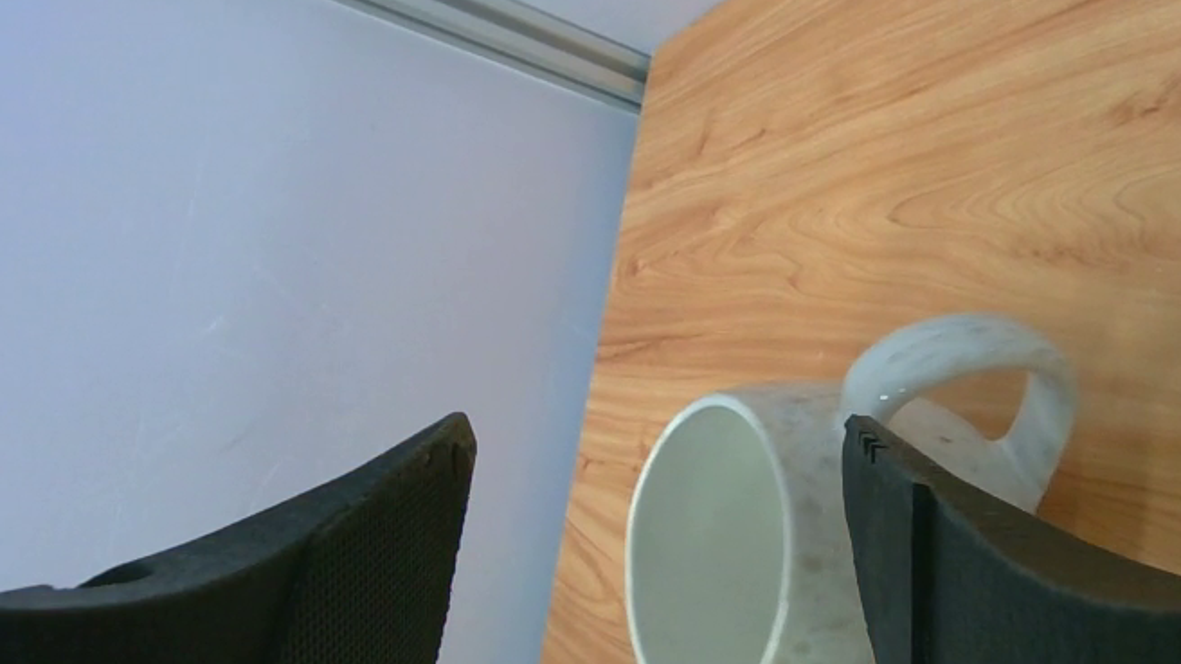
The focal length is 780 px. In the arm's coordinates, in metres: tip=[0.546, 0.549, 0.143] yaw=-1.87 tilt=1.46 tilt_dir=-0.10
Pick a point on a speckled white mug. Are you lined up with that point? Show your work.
Speckled white mug: pixel (748, 632)
Spot straight below the gripper: (786, 465)
Error right in the image ≈ -0.048 m
Error up in the image ≈ -0.026 m
Image right, in the arm's axes = (cos(yaw), sin(yaw)) = (cos(-1.87), sin(-1.87)) = (-0.295, -0.956)
Image up, in the arm's axes = (-sin(yaw), cos(yaw)) = (0.956, -0.295)
Move = error right × image right + error up × image up = -0.048 × (-0.295, -0.956) + (-0.026) × (0.956, -0.295) = (-0.011, 0.054) m
New position = tip + move = (0.546, 0.549) + (-0.011, 0.054) = (0.535, 0.603) m
Length of the move = √((-0.011)² + 0.054²) = 0.055 m
Lined up (within 0.02 m)? 0.055 ≥ 0.02, so no
